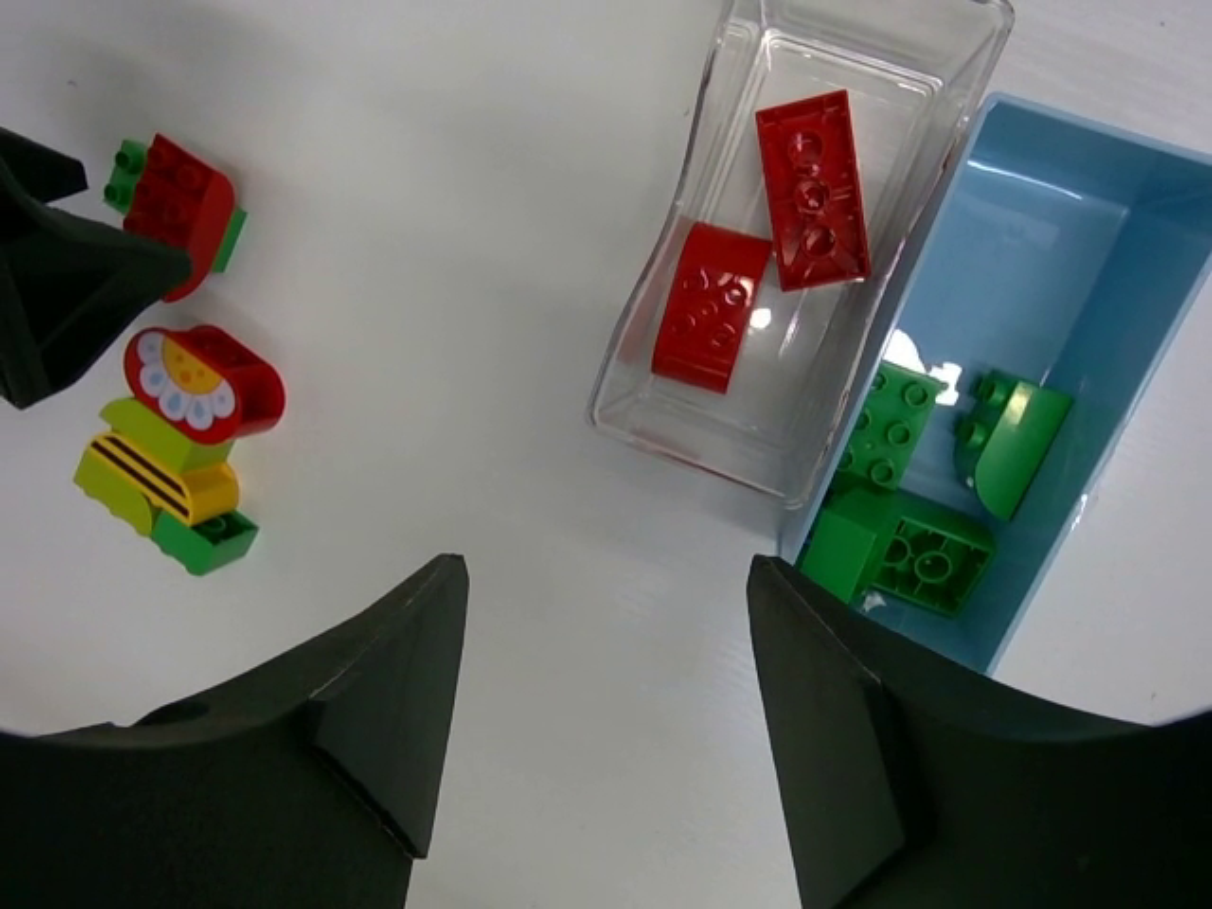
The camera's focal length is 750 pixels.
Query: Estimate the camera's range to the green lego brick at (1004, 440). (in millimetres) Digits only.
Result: 257
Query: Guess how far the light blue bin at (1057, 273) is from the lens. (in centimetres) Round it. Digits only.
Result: 27
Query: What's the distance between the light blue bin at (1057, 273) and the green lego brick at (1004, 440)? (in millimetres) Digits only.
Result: 69
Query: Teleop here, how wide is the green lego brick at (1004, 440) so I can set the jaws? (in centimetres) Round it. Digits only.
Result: 3
